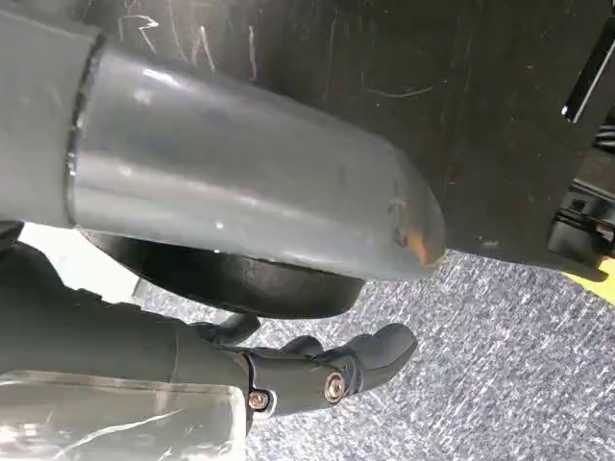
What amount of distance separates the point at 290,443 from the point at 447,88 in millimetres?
847

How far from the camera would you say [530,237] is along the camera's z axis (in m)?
0.16

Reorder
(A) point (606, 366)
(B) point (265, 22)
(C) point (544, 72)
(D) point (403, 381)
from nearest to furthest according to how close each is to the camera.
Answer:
(B) point (265, 22)
(C) point (544, 72)
(A) point (606, 366)
(D) point (403, 381)

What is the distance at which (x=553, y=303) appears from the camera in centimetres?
58.4

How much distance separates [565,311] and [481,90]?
1.841 feet

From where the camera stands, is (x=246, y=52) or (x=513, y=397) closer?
(x=246, y=52)

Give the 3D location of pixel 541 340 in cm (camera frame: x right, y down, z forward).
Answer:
(32.8, 15.5, 58.1)

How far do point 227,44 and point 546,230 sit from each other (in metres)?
0.14

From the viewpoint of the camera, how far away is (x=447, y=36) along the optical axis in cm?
11.4

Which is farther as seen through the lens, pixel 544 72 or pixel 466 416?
pixel 466 416

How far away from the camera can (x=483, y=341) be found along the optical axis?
0.64m

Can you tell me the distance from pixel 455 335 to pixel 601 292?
21.3 centimetres

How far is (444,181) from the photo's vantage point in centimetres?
13.0

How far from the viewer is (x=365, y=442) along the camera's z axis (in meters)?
0.72

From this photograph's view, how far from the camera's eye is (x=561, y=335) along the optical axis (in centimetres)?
56.6

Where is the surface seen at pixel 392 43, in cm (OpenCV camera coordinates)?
(2.2, -4.9, 10.8)

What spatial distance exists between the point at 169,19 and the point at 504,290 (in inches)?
25.59

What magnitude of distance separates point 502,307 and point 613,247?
0.47 m

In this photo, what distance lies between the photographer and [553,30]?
0.420 feet

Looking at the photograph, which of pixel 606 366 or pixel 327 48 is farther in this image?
pixel 606 366

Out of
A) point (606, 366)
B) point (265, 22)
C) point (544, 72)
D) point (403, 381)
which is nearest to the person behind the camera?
point (265, 22)

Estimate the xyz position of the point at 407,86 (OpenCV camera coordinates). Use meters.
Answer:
(0.027, -0.039, 0.114)

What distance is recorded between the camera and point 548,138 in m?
0.14
